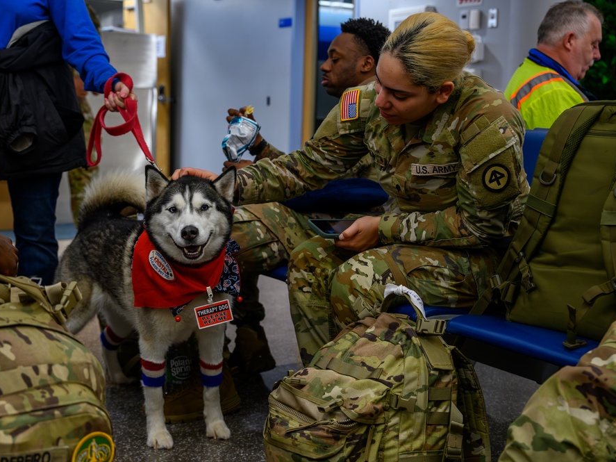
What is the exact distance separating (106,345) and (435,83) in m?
1.64

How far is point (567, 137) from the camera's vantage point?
1584mm

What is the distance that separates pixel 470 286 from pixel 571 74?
189 cm

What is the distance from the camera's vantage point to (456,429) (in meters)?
1.50

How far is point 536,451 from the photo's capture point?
1163mm

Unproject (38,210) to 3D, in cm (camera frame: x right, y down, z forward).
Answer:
(-95, -7, 229)

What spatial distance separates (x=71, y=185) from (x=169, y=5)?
422cm

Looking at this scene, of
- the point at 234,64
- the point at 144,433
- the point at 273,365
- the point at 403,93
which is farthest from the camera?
the point at 234,64

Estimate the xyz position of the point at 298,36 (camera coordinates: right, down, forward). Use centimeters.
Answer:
(-9, -182, 605)

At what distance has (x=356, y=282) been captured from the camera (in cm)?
183

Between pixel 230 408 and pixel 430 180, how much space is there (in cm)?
111

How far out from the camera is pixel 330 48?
283cm

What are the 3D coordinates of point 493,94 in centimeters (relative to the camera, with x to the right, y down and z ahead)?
(53, -39, 184)

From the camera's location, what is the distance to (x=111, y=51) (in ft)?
21.8

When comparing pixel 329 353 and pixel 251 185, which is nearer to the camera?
pixel 329 353

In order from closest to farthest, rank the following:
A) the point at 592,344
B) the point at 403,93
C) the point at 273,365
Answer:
the point at 592,344
the point at 403,93
the point at 273,365

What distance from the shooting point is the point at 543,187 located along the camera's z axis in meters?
1.62

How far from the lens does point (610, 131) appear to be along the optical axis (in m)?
1.54

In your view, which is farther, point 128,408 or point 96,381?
point 128,408

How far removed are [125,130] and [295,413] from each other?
1.19 m

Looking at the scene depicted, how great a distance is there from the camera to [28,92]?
2.22 m

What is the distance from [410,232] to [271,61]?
16.2ft

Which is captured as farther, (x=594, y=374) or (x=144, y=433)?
(x=144, y=433)
